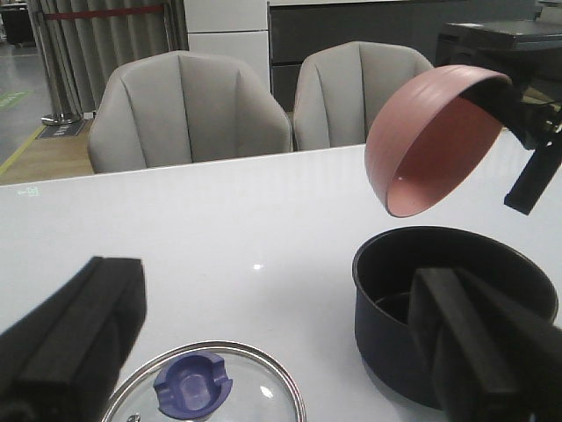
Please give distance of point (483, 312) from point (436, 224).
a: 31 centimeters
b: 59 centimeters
b
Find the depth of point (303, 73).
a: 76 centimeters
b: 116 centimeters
b
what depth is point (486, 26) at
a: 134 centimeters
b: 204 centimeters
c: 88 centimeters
b
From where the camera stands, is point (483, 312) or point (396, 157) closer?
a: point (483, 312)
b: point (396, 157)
a
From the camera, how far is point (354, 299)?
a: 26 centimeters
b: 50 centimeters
b
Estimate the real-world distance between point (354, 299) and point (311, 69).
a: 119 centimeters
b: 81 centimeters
b
